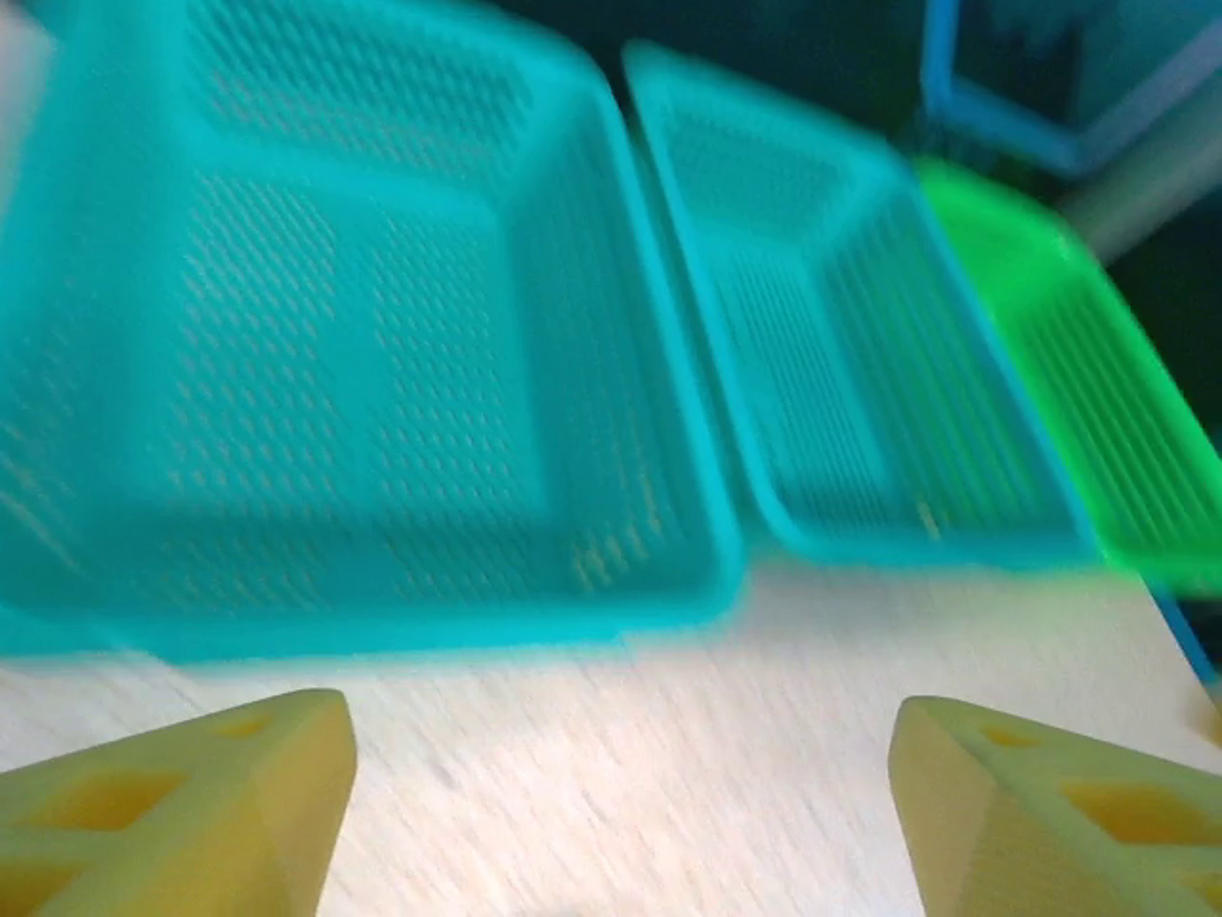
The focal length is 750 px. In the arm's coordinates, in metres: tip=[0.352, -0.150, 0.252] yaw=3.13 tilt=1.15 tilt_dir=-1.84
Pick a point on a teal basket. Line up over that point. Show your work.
Teal basket: at (350, 390)
Going straight down, the gripper lands at: (306, 882)
Error right in the picture ~ -0.030 m, ignoring height (the point only appears right of the landing spot because of the viewpoint)
Error up in the picture ~ 0.215 m
Picture right, in the arm's axes = (cos(yaw), sin(yaw)) = (cos(3.13), sin(3.13)) = (-1.000, 0.012)
Picture up, in the arm's axes = (-sin(yaw), cos(yaw)) = (-0.012, -1.000)
Move = error right * picture right + error up * picture up = -0.030 * (-1.000, 0.012) + 0.215 * (-0.012, -1.000) = (0.027, -0.215) m
New position = tip + move = (0.352, -0.150) + (0.027, -0.215) = (0.379, -0.365) m
Distance to move = sqrt(0.027**2 + (-0.215)**2) = 0.217 m
Already lined up (within 0.02 m)? 0.217 >= 0.02, so no
